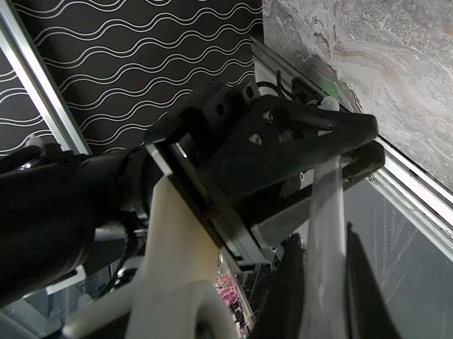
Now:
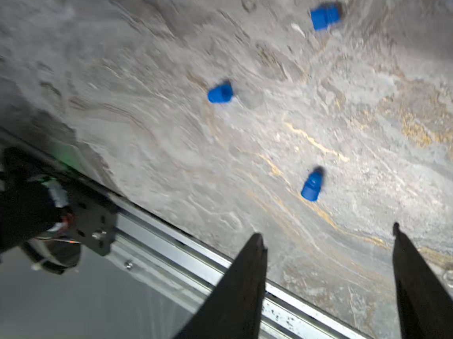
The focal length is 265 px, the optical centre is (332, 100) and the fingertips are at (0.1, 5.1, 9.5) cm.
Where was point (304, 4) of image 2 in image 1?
out of view
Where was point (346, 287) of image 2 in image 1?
out of view
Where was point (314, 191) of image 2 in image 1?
out of view
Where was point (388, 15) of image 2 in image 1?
out of view
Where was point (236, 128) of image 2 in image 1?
out of view
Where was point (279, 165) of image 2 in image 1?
out of view
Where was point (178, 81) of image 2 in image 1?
[432, 34]
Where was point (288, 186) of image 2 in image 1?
out of view
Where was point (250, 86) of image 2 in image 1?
out of view
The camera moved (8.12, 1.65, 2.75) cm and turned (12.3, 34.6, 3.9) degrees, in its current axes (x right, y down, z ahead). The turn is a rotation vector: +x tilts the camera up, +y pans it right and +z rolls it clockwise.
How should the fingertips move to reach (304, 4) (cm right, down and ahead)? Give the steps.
In image 1: out of view, so can't triangulate
Depth by eye ≈ 22.4 cm
Right of the camera ≈ -2.4 cm
Down from the camera ≈ -7.6 cm
From the fingertips = (right, down, depth) − fingertips = (-2.4, -7.6, 22.4) − (0.1, 5.1, 9.5) = (-2.5, -12.7, 12.9) cm
Between the fingers? no
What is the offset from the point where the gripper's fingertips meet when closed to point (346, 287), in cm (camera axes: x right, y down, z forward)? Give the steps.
In image 1: out of view, so can't triangulate
Depth by eye ≈ 25.5 cm
Right of the camera ≈ 1.4 cm
Down from the camera ≈ 16.8 cm
From the fingertips = (right, down, depth) − fingertips = (1.4, 16.8, 25.5) − (0.1, 5.1, 9.5) = (1.3, 11.7, 16.0) cm
Between the fingers? no
